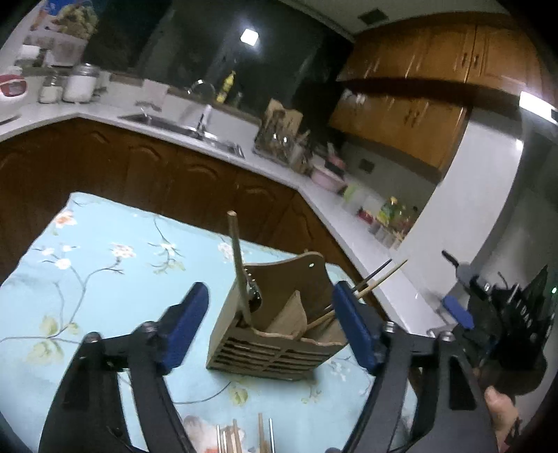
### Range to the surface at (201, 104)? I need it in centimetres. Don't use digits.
One hundred thirty-four centimetres.

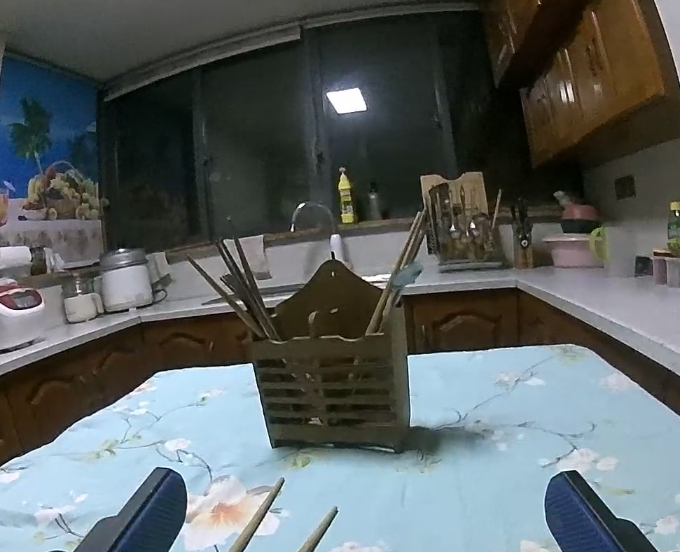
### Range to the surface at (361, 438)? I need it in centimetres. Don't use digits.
Thirty-nine centimetres.

